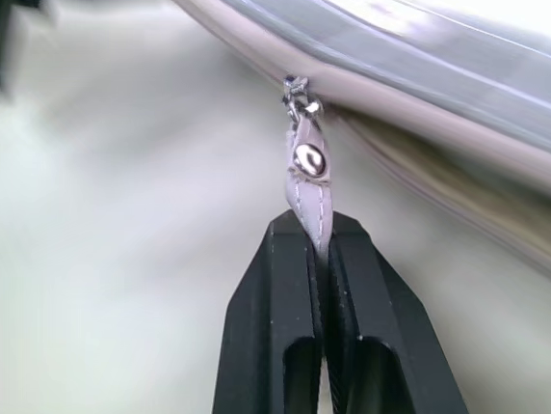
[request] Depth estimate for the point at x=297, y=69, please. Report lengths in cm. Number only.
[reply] 9.0
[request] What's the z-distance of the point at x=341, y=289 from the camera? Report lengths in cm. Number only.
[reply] 6.7
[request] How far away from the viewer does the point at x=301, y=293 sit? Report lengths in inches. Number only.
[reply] 2.5
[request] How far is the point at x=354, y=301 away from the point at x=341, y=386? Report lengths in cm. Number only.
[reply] 1.5
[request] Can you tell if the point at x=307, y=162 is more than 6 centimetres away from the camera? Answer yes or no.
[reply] Yes.
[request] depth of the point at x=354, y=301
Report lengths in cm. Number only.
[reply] 6.4
